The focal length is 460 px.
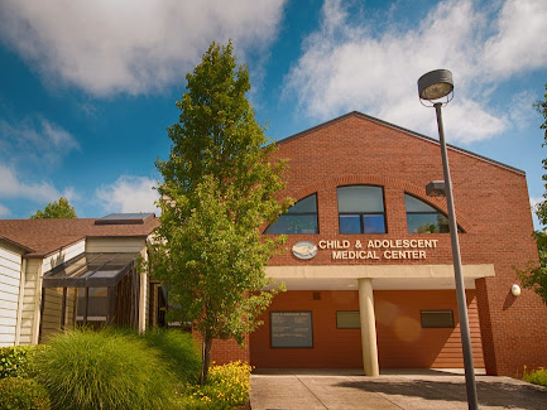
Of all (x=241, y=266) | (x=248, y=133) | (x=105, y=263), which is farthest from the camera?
(x=105, y=263)

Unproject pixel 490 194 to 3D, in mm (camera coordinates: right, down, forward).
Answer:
(7331, -363, 17124)

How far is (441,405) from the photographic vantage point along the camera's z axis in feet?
35.1

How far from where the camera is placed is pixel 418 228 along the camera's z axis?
55.1 feet

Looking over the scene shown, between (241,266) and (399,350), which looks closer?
(241,266)

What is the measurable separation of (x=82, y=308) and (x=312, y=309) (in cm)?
899

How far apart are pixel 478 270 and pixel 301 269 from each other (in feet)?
19.1

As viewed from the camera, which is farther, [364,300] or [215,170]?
[364,300]

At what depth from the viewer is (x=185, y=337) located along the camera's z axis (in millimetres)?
12212

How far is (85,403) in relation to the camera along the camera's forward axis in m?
7.15

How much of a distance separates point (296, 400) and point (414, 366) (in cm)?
997

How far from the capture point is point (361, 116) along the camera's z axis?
685 inches

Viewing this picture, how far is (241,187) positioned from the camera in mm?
11847

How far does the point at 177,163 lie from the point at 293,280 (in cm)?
622

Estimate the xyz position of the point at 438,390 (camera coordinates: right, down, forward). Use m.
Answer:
(4.20, 4.85, 12.83)

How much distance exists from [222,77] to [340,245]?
279 inches

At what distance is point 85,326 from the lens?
10.8m

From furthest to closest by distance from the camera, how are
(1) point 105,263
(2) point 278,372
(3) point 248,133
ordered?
(2) point 278,372
(1) point 105,263
(3) point 248,133

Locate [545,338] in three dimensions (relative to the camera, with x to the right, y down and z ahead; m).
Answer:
(8.49, 4.26, 16.16)

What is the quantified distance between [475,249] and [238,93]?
9803 mm

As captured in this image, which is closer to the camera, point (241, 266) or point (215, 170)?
point (241, 266)

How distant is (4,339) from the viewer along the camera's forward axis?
35.0ft

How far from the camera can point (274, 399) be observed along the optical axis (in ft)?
35.4
